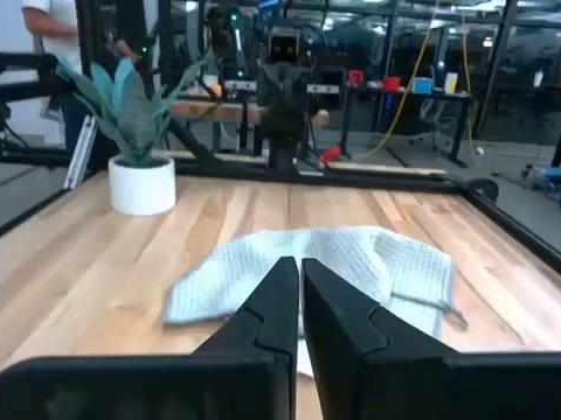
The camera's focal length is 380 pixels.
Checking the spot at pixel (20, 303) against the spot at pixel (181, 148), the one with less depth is the spot at pixel (20, 303).
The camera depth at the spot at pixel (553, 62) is 391 cm.
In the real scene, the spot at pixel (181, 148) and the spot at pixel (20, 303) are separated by 53 cm, point to point.
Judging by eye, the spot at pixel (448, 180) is 81 cm from the camera.
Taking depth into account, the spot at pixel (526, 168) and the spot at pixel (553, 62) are 110 cm apart.
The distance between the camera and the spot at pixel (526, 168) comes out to 426 cm.
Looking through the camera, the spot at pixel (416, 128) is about 440 cm away.
